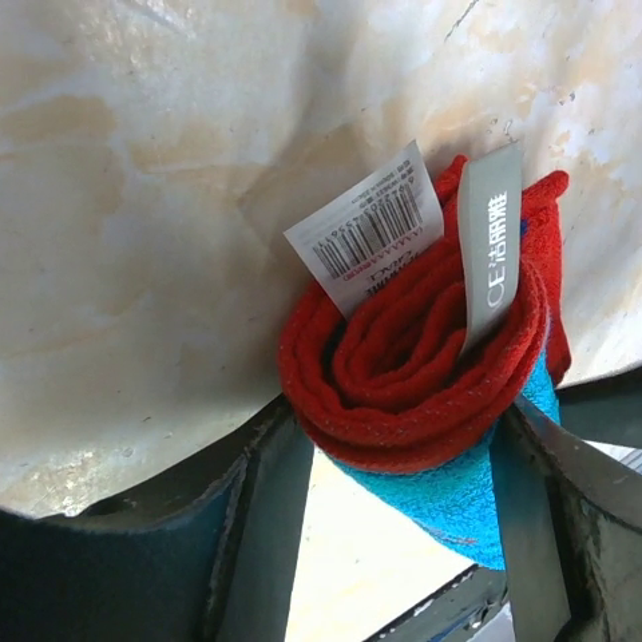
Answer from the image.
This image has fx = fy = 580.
Could you estimate how far the white barcode tag at <361, 237> is from the camera? 12.6 cm from the camera.
The white barcode tag at <361, 237>, length end to end? It's about 3.3 cm long.
